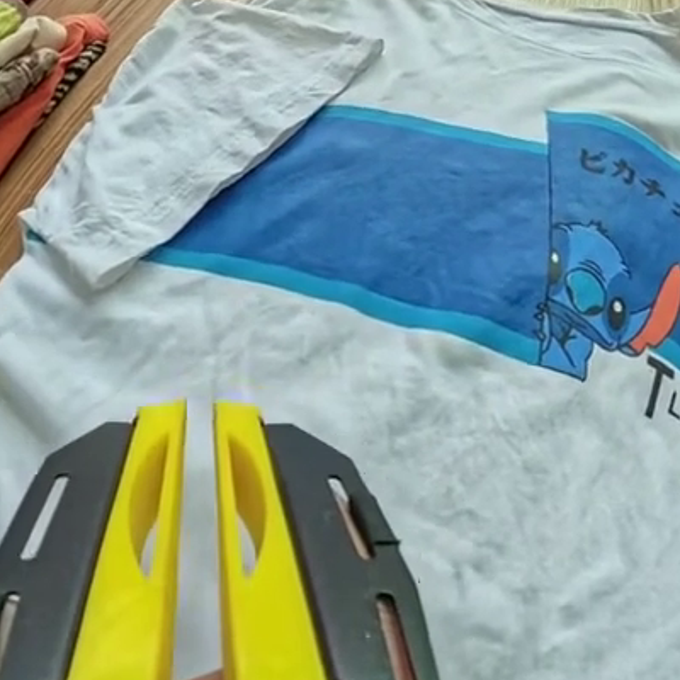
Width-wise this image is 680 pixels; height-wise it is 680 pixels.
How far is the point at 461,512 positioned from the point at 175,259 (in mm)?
194

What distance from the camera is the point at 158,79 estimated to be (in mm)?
301

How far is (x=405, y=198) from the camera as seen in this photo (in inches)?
10.04

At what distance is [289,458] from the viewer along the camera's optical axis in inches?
3.84

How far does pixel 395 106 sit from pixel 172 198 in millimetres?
148

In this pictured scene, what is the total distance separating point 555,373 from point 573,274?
5.2 centimetres

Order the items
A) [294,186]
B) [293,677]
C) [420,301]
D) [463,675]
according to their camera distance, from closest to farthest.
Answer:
1. [293,677]
2. [463,675]
3. [420,301]
4. [294,186]

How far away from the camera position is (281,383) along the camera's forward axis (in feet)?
0.714

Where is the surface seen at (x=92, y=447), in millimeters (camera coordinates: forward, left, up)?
(88, 52, -22)

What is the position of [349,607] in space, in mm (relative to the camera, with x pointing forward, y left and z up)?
(67, -3, -41)

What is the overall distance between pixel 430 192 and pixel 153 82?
20.7cm

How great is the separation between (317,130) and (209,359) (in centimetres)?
16.0

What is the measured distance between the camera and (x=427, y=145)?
0.885 ft

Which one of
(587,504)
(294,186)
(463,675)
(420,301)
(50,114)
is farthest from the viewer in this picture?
(50,114)

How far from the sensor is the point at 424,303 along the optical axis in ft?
0.742

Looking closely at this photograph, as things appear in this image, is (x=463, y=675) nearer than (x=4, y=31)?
Yes

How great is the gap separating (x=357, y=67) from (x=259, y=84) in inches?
2.61

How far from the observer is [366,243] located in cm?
24.5

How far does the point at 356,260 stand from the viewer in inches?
9.52

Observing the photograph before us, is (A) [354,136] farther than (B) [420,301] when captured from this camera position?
Yes

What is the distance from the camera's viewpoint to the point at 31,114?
336mm

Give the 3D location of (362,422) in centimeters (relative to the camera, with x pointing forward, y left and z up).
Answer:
(20.4, -1.0, -3.5)

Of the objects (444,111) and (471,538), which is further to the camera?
(444,111)
